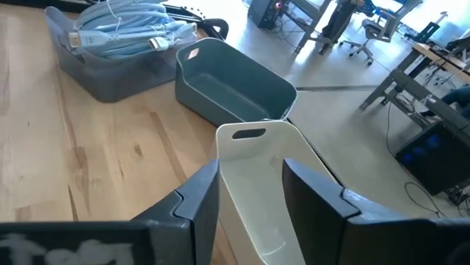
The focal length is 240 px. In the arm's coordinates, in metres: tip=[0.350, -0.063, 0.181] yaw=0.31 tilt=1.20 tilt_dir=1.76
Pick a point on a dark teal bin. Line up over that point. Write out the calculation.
Dark teal bin: at (228, 87)
Going straight down, the gripper lands: below the picture
Error right in the picture ≈ 0.034 m
Error up in the picture ≈ 0.359 m
Picture right, in the arm's axes = (cos(yaw), sin(yaw)) = (cos(0.31), sin(0.31)) = (0.952, 0.305)
Picture up, in the arm's axes = (-sin(yaw), cos(yaw)) = (-0.305, 0.952)
Move = error right × picture right + error up × picture up = 0.034 × (0.952, 0.305) + 0.359 × (-0.305, 0.952) = (-0.077, 0.352) m
Target = tip + move = (0.350, -0.063) + (-0.077, 0.352) = (0.273, 0.289) m
Length of the move = √((-0.077)² + 0.352²) = 0.360 m
Already lined up (within 0.02 m)? 0.360 ≥ 0.02, so no
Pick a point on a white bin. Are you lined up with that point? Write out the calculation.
White bin: at (255, 219)
Going straight down, the gripper lands: below the picture
Error right in the picture ≈ 0.083 m
Error up in the picture ≈ 0.084 m
Picture right, in the arm's axes = (cos(yaw), sin(yaw)) = (cos(0.31), sin(0.31)) = (0.952, 0.305)
Picture up, in the arm's axes = (-sin(yaw), cos(yaw)) = (-0.305, 0.952)
Move = error right × picture right + error up × picture up = 0.083 × (0.952, 0.305) + 0.084 × (-0.305, 0.952) = (0.053, 0.105) m
Target = tip + move = (0.350, -0.063) + (0.053, 0.105) = (0.403, 0.042) m
Length of the move = √(0.053² + 0.105²) = 0.118 m
Lined up (within 0.02 m)? 0.118 ≥ 0.02, so no
